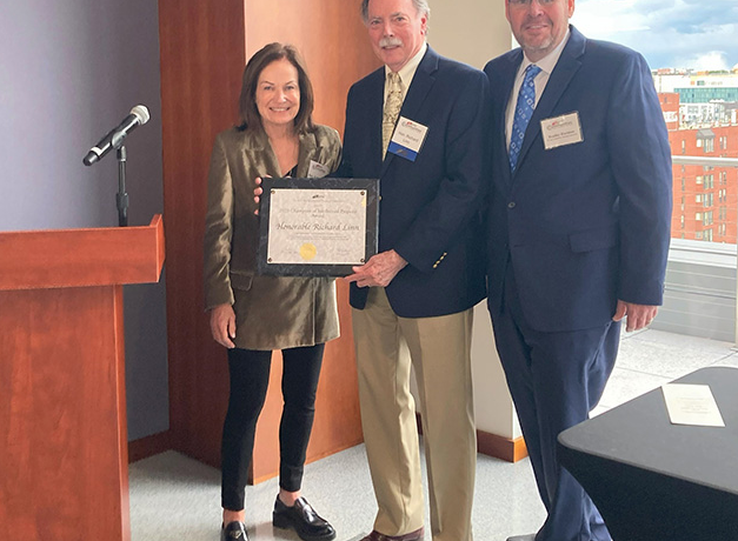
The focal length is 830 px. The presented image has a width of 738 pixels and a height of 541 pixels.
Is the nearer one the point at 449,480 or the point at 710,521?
the point at 710,521

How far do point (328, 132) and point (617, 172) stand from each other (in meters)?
0.97

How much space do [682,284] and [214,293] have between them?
331 centimetres

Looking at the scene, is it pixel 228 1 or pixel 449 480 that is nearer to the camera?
pixel 449 480

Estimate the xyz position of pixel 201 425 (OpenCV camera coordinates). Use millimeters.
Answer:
(-744, 689, 3678)

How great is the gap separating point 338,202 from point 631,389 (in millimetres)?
2855

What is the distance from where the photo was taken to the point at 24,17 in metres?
3.18

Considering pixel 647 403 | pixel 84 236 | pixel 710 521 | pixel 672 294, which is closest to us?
pixel 710 521

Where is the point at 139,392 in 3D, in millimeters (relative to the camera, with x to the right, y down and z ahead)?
(-1035, 550, 3727)

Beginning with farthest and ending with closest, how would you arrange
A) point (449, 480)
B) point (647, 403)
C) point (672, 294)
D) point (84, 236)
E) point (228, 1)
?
point (672, 294)
point (228, 1)
point (449, 480)
point (84, 236)
point (647, 403)

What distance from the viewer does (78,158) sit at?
11.2 ft

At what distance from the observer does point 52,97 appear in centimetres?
330

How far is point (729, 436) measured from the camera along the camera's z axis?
1489 millimetres

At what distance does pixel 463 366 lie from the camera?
2532 millimetres

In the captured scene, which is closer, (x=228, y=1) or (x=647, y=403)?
(x=647, y=403)

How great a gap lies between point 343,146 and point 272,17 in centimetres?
91

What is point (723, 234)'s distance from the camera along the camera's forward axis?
4.78m

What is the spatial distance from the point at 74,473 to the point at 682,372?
147 inches

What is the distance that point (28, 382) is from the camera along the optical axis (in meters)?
2.04

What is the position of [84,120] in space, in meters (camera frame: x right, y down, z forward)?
(-1.17, -0.62, 3.40)

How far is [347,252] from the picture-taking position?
2.45m

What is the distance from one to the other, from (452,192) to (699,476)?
125cm

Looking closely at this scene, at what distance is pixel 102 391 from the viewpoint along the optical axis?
2.09 metres
